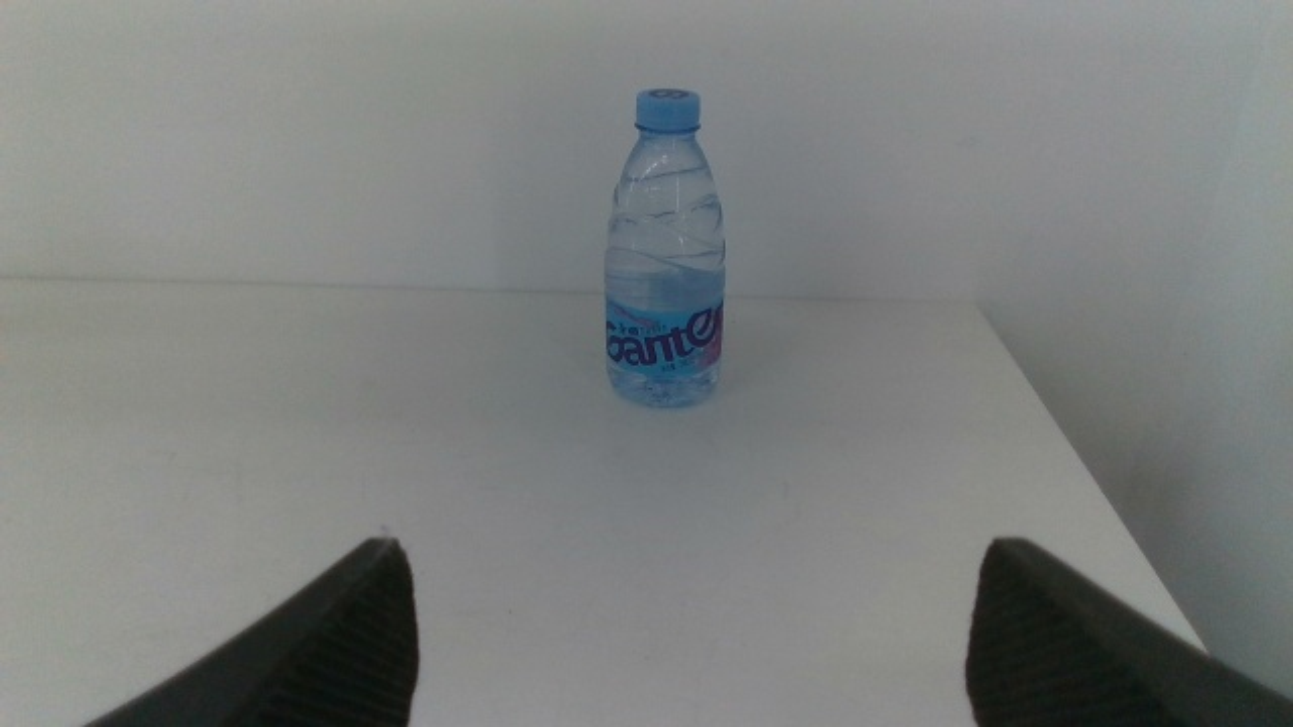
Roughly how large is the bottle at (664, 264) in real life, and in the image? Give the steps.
Real size ≈ 16.8 cm
Edge pixels: (664, 89), (664, 404)
Size in the image = 404 - 89 = 315 px
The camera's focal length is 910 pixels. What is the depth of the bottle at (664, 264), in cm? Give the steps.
Distance = focal length × real size / size in the image = 910 × 16.8 / 315 = 48.5 cm
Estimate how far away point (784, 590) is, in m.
0.38
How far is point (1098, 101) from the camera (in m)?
0.58
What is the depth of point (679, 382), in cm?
50.5
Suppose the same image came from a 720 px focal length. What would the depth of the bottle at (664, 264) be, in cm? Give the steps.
Distance = focal length × real size / size in the image = 720 × 16.8 / 315 = 38.4 cm
